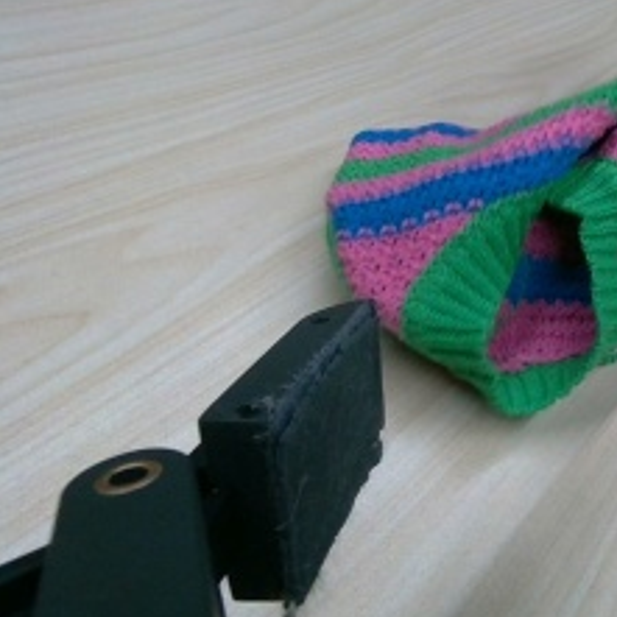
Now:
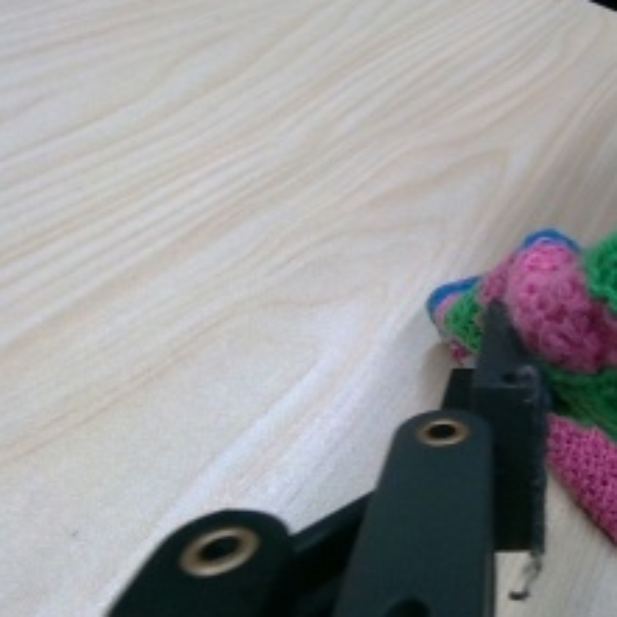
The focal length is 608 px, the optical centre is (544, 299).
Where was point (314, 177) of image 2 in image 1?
[405, 79]
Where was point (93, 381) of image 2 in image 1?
[257, 161]
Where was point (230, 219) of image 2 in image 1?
[346, 94]
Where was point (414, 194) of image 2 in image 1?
[473, 100]
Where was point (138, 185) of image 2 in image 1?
[290, 66]
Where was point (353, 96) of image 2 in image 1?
[440, 35]
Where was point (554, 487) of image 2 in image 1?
hidden
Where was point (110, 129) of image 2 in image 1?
[275, 32]
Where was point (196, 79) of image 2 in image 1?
[333, 10]
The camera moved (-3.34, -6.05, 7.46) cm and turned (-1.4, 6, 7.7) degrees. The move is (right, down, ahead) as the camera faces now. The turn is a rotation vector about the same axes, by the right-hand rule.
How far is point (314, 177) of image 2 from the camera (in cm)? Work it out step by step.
In image 1: (405, 79)
Lens distortion: small
Corrected for the turn = (405, 79) rotated by (1.4, -6, -7.7) degrees = (304, 80)
Parallax in y = 80 - 177 = -97 px
Pixels from centre = 80 - 299 = -219 px
Depth = (focal length · move down - pixels from centre · move ahead) / parallax = (608 · (-6.05) - (-219) · 7.46) / (-97) = (-3678.4 - (-1633.74)) / (-97) = -2044.66 / (-97) = 21.1 cm
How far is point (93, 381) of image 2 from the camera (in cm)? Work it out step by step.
In image 1: (257, 161)
Lens distortion: small
Corrected for the turn = (257, 161) rotated by (1.4, -6, -7.7) degrees = (155, 183)
Parallax in y = 183 - 381 = -198 px
Pixels from centre = 183 - 299 = -116 px
Depth = (focal length · move down - pixels from centre · move ahead) / parallax = (608 · (-6.05) - (-116) · 7.46) / (-198) = (-3678.4 - (-865.36)) / (-198) = -2813.04 / (-198) = 14.2 cm
